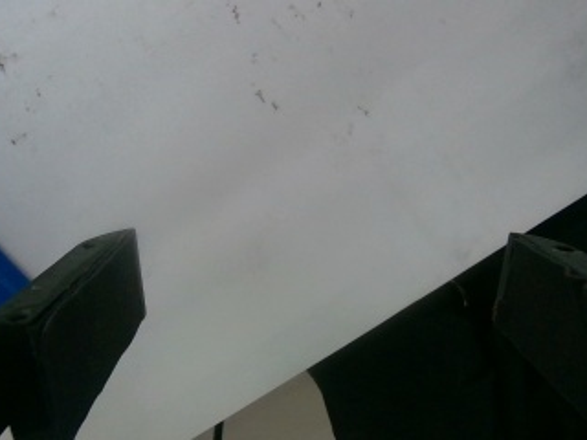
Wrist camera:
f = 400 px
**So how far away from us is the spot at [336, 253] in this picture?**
25 cm.

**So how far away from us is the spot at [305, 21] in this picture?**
22 cm.

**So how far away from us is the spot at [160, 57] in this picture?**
22 cm.

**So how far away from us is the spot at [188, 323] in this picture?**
26 cm.

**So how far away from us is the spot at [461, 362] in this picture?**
38 cm.

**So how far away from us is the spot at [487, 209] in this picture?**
25 cm.

